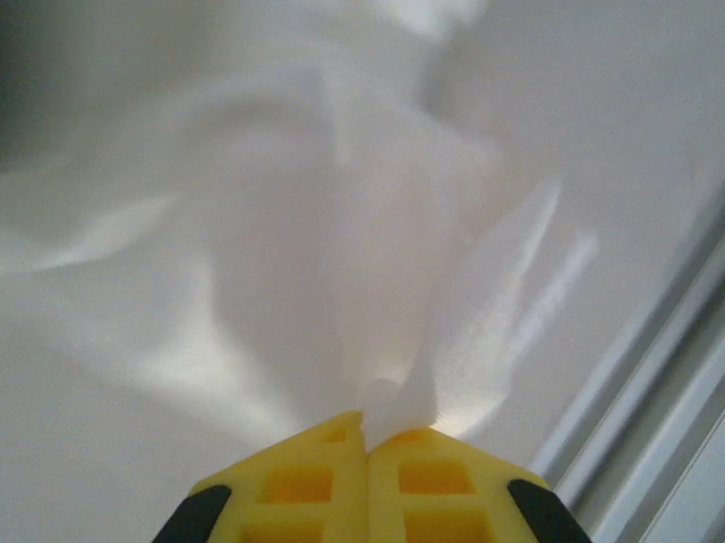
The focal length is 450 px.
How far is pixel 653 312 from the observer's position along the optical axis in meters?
0.180

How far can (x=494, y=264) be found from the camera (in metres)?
0.175

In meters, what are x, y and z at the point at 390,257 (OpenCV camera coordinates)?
(0.011, -0.005, 0.174)

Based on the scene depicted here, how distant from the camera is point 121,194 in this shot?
0.168 metres

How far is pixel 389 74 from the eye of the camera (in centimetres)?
17.8

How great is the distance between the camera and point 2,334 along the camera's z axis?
6.42 inches

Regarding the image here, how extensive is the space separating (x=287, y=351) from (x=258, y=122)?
0.088 m

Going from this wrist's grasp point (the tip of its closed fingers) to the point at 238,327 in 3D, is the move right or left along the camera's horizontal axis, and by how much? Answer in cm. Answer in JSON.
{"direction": "left", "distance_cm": 4.9}

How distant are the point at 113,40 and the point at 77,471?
16.4cm

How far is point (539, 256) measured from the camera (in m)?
0.179

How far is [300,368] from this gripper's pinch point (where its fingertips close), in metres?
0.079

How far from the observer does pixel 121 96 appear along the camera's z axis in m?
0.171

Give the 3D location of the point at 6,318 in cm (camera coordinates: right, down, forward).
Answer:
(-13.2, 1.8, 16.4)

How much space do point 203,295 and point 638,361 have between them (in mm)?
173

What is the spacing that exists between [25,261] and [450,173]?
0.166 metres

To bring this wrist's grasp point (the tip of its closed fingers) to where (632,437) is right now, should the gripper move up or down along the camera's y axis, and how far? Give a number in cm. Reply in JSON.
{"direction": "down", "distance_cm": 3.1}

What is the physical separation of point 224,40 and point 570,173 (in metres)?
0.149

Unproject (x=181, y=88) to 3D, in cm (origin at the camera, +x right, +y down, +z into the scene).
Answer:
(-7.1, -7.1, 17.3)

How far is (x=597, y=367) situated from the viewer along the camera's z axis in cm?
17.8

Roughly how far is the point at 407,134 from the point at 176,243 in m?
0.099

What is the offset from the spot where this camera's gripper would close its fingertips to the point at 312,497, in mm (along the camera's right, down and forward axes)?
(-10, 2, -22)

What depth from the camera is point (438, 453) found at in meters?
0.073
